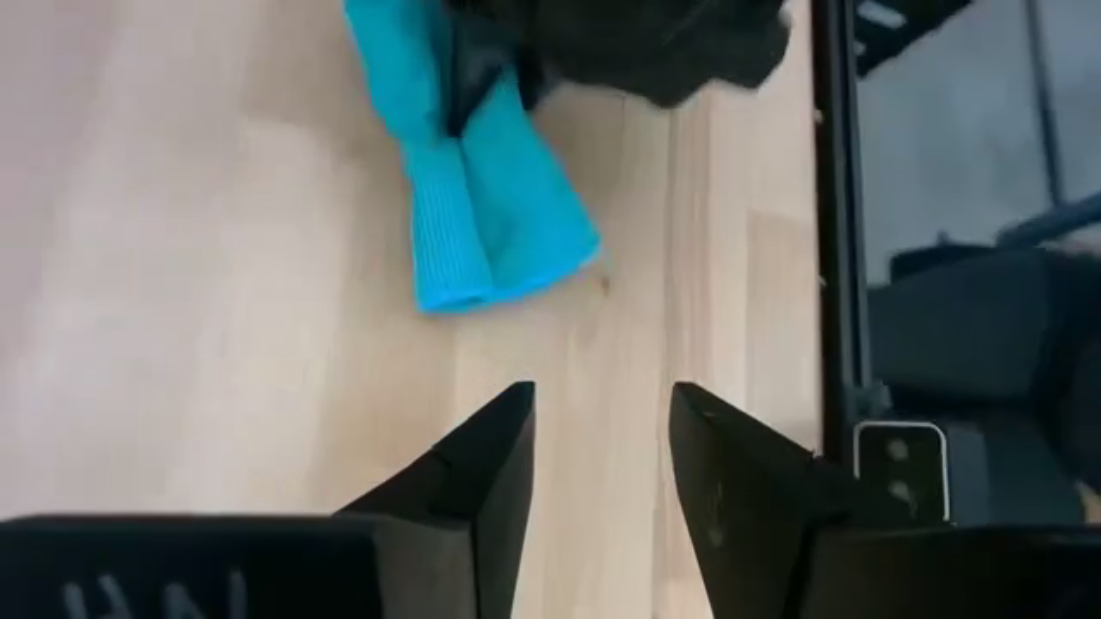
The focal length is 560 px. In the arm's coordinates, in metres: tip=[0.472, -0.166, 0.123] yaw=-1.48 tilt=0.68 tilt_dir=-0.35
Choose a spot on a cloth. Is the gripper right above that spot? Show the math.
Cloth: at (506, 238)
Spot straight below the gripper: (481, 437)
Gap right in the picture ≈ 0.002 m
Gap up in the picture ≈ 0.076 m
Picture right, in the arm's axes = (cos(yaw), sin(yaw)) = (cos(-1.48), sin(-1.48)) = (0.091, -0.996)
Picture up, in the arm's axes = (-sin(yaw), cos(yaw)) = (0.996, 0.091)
Move = gap right · picture right + gap up · picture up = 0.002 · (0.091, -0.996) + 0.076 · (0.996, 0.091) = (0.076, 0.005) m
Goal = tip + move = (0.472, -0.166) + (0.076, 0.005) = (0.548, -0.161) m
Distance to move = √(0.076² + 0.005²) = 0.076 m
Lined up (within 0.02 m)? 0.076 ≥ 0.02, so no
